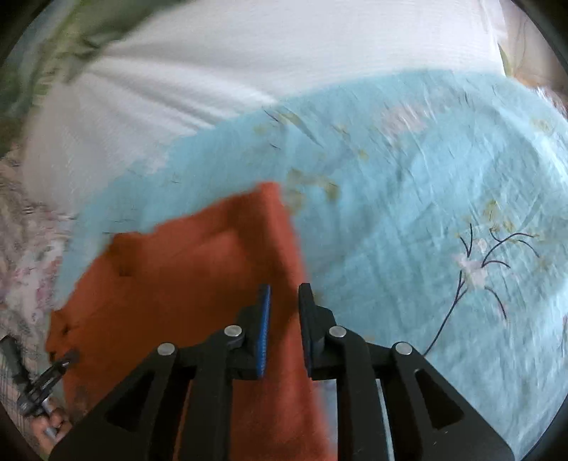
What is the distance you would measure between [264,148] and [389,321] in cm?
22.1

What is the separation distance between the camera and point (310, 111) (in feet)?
0.83

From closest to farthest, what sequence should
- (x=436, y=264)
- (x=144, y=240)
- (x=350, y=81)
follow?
1. (x=436, y=264)
2. (x=144, y=240)
3. (x=350, y=81)

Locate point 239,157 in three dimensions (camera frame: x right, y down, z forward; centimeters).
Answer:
(-5.2, -9.7, 26.1)

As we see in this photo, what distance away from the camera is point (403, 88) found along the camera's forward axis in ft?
0.70

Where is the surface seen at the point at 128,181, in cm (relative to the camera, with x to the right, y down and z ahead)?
(-31.6, -11.0, 36.7)

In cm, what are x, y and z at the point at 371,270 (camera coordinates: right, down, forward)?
(6.0, 2.4, 13.5)

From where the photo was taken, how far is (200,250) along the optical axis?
19.3 cm

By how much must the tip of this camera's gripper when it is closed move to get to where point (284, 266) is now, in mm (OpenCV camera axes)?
(1, -15, 17)

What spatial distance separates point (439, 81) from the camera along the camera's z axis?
7.78 inches

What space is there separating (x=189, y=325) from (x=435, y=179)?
0.24 m

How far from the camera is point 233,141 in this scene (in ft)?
0.95

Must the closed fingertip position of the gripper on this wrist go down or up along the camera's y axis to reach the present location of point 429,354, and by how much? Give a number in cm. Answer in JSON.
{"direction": "down", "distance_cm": 3.2}

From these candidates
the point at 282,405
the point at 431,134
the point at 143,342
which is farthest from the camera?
the point at 143,342

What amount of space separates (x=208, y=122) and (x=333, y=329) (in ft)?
1.23

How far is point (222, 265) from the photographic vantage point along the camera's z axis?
0.18 meters

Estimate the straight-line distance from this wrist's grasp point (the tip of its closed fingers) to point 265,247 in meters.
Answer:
0.04

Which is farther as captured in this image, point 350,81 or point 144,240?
point 350,81

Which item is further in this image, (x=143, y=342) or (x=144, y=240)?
(x=144, y=240)

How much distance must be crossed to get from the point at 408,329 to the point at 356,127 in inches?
7.72

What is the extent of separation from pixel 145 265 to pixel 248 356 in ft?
0.69

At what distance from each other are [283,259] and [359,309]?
61 millimetres

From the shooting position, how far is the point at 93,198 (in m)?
0.43

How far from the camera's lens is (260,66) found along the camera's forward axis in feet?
0.87

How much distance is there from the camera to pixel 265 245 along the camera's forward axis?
16.2 cm

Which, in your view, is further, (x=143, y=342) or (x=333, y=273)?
(x=143, y=342)

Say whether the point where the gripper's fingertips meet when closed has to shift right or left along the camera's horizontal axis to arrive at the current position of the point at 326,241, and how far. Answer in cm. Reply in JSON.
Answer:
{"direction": "right", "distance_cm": 3.3}
